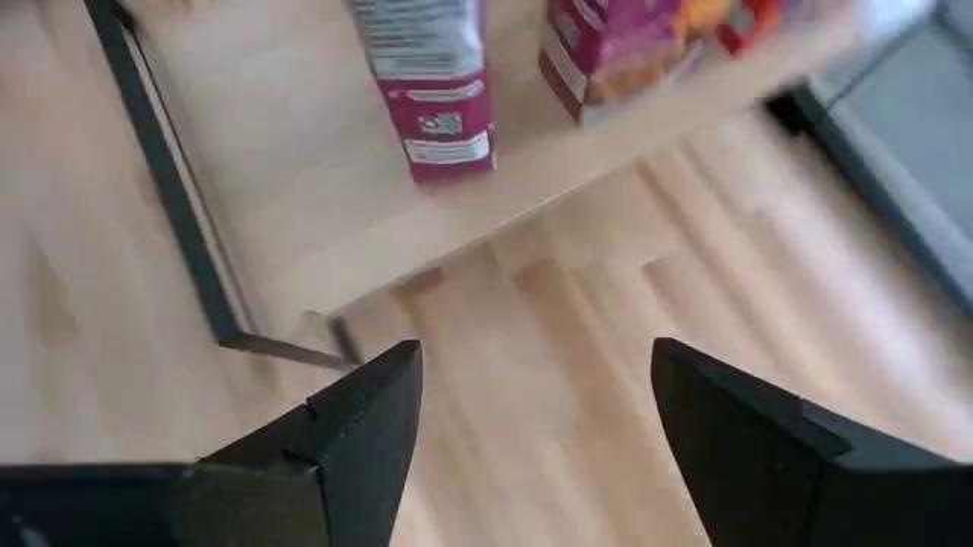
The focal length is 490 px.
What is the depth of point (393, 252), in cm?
23.7
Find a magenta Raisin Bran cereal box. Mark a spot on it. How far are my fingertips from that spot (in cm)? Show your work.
Where the fingertips would meet: pixel (543, 357), depth ≈ 10.9 cm
Magenta Raisin Bran cereal box: pixel (420, 35), depth ≈ 15.1 cm
Forward = object depth - fingertip depth = 15.1 - 10.9 = 4.2 cm
Right of the fingertips ≈ -3.4 cm
Down from the fingertips ≈ -9.2 cm
Distance = √(forward² + right² + down²) = √(4.2² + (-3.4)² + (-9.2)²) = 10.7 cm
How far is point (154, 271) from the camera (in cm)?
39.2
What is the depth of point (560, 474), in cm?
34.8
